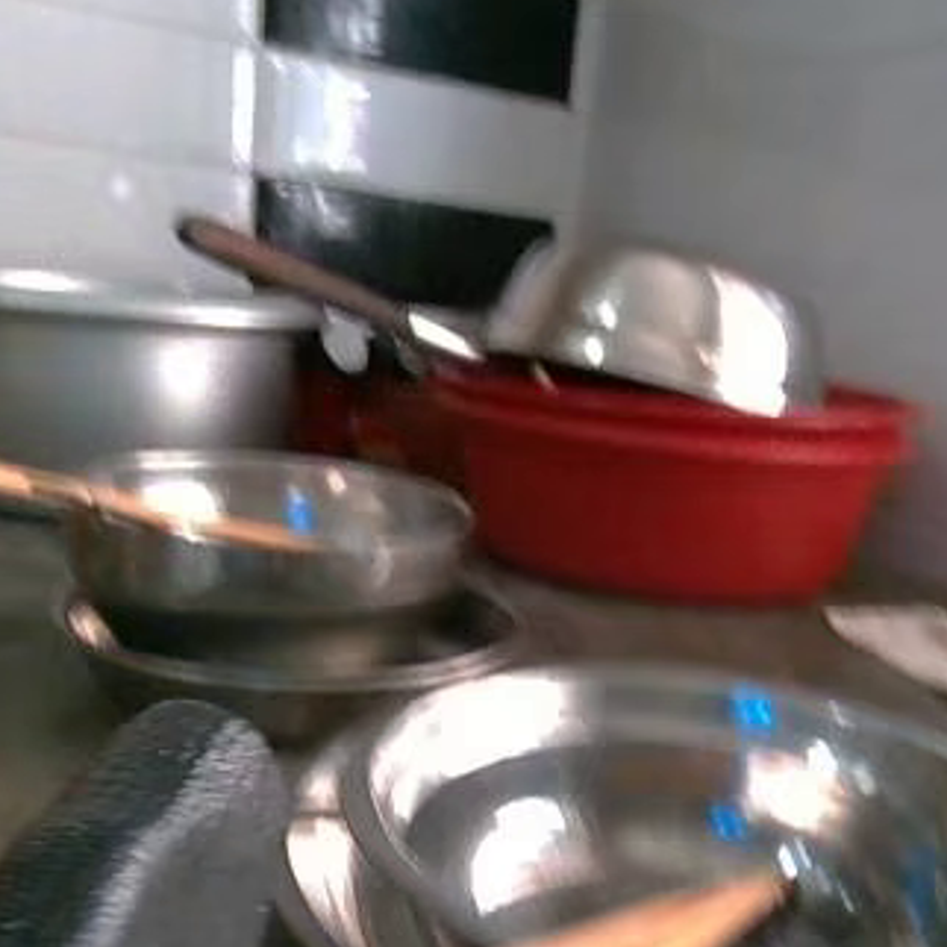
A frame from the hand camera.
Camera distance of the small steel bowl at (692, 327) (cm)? 62.8 cm.
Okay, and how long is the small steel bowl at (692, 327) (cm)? 17.9 cm.
